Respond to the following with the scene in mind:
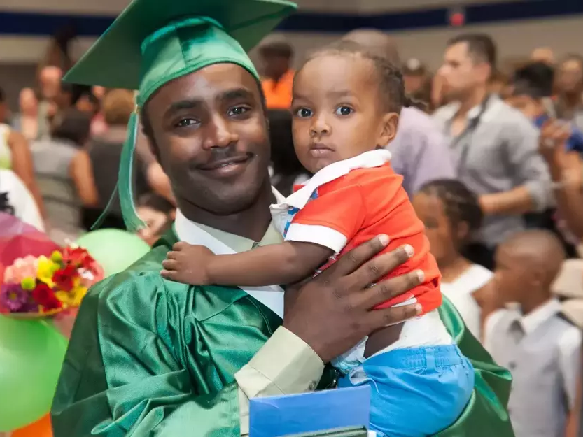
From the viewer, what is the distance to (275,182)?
11.0ft

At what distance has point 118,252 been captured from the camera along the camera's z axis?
273 centimetres

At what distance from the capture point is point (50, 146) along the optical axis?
5639 millimetres

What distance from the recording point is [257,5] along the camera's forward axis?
1.90 m

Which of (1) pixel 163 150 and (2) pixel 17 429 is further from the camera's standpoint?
(2) pixel 17 429

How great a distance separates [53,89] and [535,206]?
16.0 ft

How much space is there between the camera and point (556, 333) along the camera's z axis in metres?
3.18

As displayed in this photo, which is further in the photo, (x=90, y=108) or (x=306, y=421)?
(x=90, y=108)

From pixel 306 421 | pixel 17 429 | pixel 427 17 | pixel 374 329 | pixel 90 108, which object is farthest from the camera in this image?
pixel 427 17

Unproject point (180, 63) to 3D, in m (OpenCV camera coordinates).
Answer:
(-0.24, -0.34, 1.74)

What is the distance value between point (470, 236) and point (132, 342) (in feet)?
7.38

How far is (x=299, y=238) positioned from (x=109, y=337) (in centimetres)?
44

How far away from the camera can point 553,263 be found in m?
3.34

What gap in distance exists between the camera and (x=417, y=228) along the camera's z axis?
5.65 feet

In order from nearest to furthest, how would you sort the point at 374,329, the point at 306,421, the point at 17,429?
the point at 306,421, the point at 374,329, the point at 17,429

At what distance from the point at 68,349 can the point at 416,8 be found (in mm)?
12451

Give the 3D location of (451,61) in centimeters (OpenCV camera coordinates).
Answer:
(95, -93, 472)

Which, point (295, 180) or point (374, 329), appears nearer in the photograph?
point (374, 329)

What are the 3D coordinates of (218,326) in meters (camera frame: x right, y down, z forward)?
(-0.15, 0.23, 1.68)

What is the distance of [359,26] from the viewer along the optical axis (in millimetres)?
14457

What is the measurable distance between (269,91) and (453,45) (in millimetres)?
2004

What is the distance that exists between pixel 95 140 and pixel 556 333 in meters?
3.26

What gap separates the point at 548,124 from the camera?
4336 millimetres
